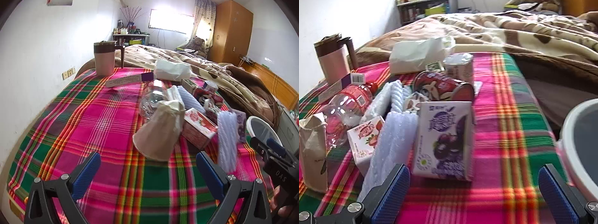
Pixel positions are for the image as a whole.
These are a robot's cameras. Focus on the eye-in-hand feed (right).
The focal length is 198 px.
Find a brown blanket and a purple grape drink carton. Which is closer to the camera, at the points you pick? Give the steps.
Brown blanket: pixel (573, 45), depth ~ 61.1 cm
Purple grape drink carton: pixel (445, 141), depth ~ 16.8 cm
Compare the depths: 16.8 < 61.1
Closer to the camera: purple grape drink carton
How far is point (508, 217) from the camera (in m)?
0.148
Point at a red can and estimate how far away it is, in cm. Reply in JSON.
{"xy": [445, 90], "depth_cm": 24.8}
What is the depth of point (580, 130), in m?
0.260
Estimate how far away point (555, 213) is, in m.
0.087
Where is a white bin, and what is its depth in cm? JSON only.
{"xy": [569, 147], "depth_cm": 20.3}
